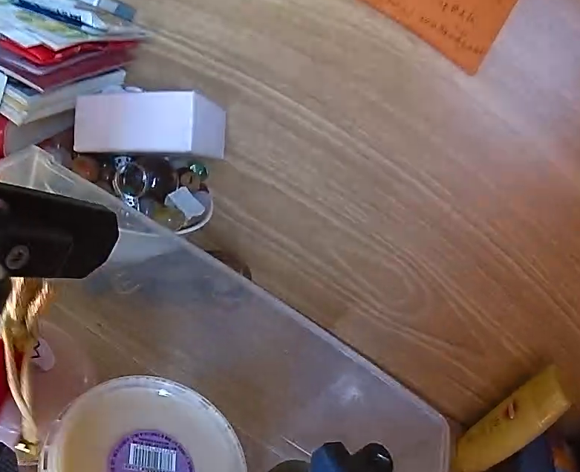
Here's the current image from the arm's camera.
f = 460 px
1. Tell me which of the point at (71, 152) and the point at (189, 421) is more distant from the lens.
The point at (71, 152).
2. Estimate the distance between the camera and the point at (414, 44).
Approx. 10.0 inches.
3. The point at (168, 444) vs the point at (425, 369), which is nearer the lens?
The point at (168, 444).
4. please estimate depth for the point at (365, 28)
Approx. 10.1 inches.
